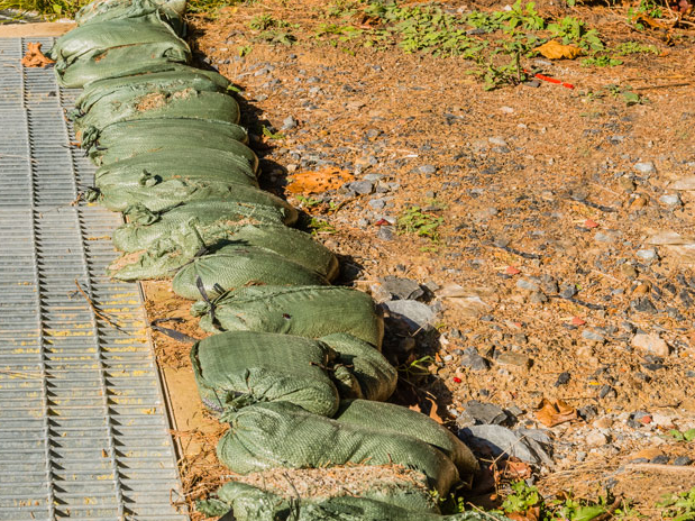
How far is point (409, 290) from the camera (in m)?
4.328
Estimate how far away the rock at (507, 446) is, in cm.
354.5
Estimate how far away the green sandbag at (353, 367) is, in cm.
354.1
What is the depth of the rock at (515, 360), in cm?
390.8
